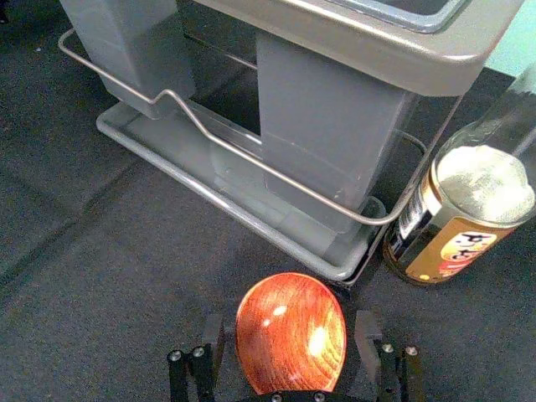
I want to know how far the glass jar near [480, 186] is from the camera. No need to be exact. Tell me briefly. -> Looks like 14 cm.
